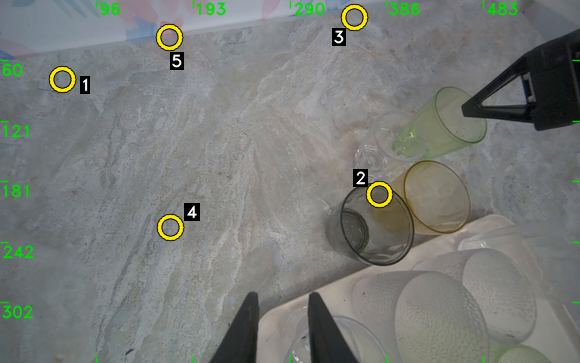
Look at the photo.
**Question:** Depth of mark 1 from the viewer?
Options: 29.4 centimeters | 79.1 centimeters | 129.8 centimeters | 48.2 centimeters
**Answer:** 29.4 centimeters

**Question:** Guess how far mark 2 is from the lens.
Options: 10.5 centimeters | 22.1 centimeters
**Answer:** 22.1 centimeters

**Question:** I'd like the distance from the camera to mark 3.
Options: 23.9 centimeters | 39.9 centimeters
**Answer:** 39.9 centimeters

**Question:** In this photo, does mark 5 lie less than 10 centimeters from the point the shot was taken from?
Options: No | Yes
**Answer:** No

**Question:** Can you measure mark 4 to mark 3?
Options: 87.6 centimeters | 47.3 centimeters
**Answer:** 47.3 centimeters

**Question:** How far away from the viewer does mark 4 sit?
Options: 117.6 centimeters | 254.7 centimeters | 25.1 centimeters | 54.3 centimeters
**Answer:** 25.1 centimeters

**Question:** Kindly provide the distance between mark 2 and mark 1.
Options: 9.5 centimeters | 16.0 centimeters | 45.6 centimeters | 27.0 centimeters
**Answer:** 45.6 centimeters

